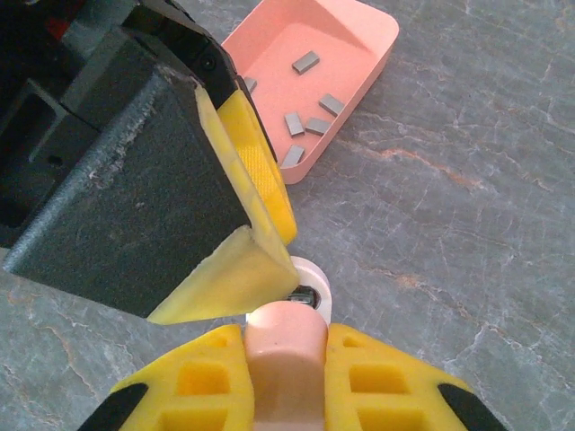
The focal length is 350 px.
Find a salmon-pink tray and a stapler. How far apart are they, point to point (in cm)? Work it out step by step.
Salmon-pink tray: pixel (359, 37), depth ≈ 34.4 cm
Stapler: pixel (283, 355), depth ≈ 7.4 cm
Gap across the image ≈ 21.5 cm
Depth gap = 34.4 - 7.4 = 27.0 cm
Total distance = sqrt(gap across the image^2 + depth gap^2) = sqrt(21.5^2 + 27.0^2) = 34.5 cm
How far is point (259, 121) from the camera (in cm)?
15.0
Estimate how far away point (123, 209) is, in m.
0.074
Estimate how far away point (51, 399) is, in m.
0.264
